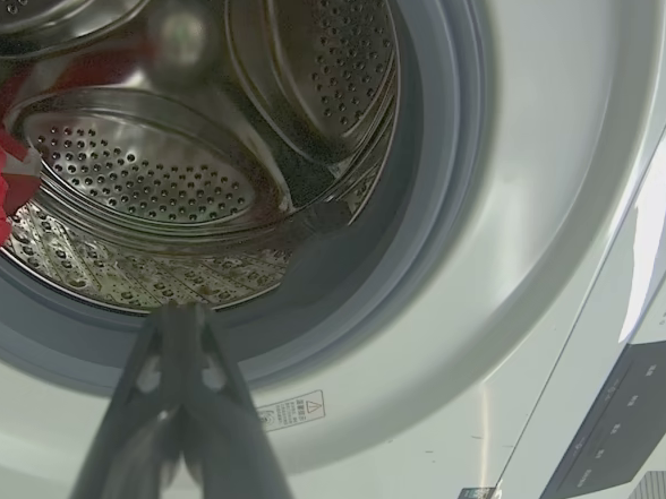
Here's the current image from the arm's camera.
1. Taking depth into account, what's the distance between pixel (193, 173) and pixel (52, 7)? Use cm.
24.8
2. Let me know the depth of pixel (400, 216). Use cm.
33.3
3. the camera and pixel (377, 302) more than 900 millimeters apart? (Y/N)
N
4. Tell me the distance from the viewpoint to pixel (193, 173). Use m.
0.703
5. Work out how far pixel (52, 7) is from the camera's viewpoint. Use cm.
57.1
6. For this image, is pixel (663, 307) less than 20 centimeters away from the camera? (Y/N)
N
